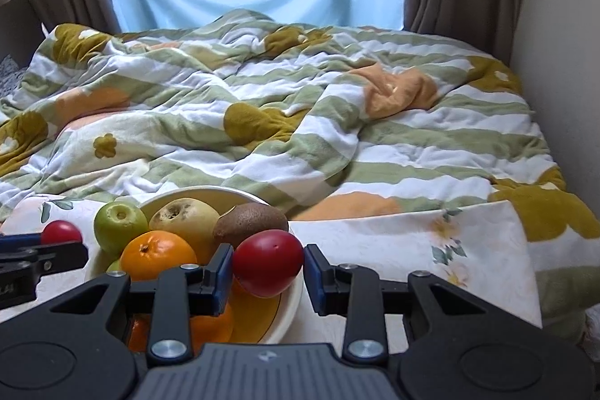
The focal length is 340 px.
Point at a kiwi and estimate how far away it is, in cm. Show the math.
Location: (247, 219)
Opposite edges: (213, 235), (281, 212)
Apparent size = sqrt((281 - 213)**2 + (235 - 212)**2) = 72 px
Real size ~ 5.4 cm
Depth = focal length * real size / apparent size = 340 * 5.4 / 72 = 25.5 cm
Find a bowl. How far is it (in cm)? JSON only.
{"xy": [262, 321], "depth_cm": 24.3}
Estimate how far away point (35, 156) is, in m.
0.782
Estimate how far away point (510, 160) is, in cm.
55.2
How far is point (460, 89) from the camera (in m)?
0.723
